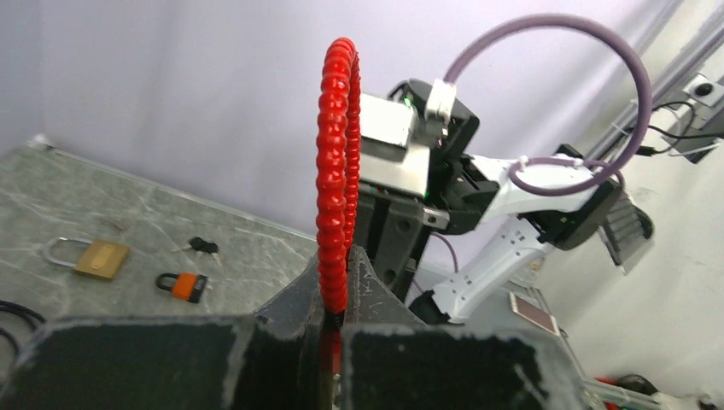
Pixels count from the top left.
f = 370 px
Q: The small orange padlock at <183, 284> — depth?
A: 568mm
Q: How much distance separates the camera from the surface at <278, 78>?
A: 668mm
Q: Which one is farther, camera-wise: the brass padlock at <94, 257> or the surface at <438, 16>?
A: the surface at <438, 16>
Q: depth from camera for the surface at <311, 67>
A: 661mm
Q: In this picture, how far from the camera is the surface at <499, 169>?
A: 393mm
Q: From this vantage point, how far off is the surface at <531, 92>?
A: 702mm
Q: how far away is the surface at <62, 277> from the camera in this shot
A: 513mm
